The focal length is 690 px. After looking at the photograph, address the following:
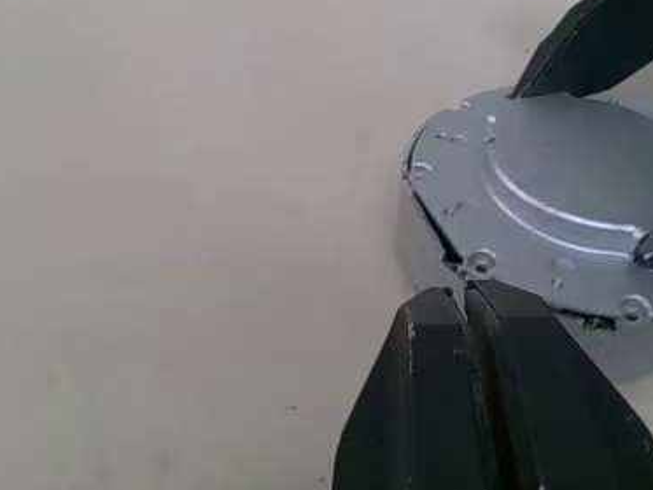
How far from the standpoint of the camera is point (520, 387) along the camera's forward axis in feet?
0.222

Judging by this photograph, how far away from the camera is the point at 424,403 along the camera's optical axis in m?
0.067

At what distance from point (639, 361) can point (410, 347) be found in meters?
0.103

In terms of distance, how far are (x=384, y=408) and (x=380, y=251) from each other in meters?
0.118

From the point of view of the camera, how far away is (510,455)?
0.063 m

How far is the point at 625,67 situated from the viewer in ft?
0.609

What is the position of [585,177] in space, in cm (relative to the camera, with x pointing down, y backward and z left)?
(-1.6, -16.3, -6.3)

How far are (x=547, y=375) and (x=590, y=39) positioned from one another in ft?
0.452

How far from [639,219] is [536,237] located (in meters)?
0.024

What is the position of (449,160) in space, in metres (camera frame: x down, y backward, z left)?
(-0.021, -0.172, -0.031)

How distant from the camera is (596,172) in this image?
0.539 feet

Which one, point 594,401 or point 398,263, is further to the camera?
point 398,263

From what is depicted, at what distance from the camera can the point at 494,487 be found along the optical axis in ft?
0.200

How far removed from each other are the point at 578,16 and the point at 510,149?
42mm

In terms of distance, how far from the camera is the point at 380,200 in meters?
0.197

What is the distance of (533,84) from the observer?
0.604ft

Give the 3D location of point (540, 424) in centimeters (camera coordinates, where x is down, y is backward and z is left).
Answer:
(1.7, -6.4, -2.0)

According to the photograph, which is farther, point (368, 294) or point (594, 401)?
point (368, 294)

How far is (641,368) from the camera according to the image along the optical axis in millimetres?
154

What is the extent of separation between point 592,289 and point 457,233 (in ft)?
0.105
